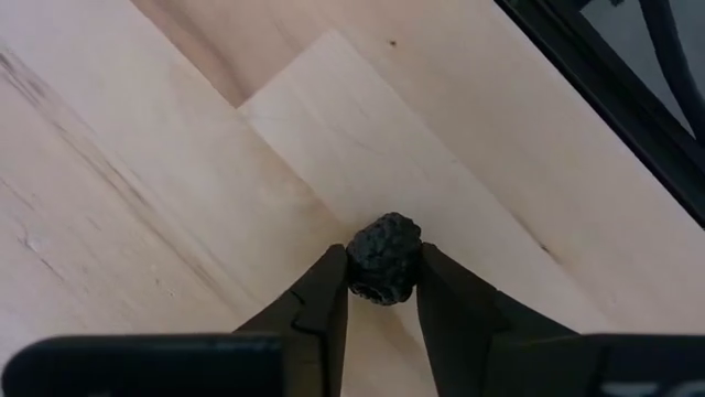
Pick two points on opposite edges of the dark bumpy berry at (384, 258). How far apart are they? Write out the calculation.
Physical span ~ 2.6 cm
Endpoints: (384, 215), (384, 304)
Span in the image = 304 - 215 = 89 px
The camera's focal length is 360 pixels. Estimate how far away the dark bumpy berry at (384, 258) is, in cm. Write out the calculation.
Depth = focal length * physical span / span in the image = 360 * 2.6 / 89 = 10.5 cm
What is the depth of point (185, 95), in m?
0.11
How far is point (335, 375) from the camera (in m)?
0.07
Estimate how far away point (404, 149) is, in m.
0.12
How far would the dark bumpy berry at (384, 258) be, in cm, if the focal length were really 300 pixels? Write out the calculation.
Depth = focal length * physical span / span in the image = 300 * 2.6 / 89 = 8.8 cm
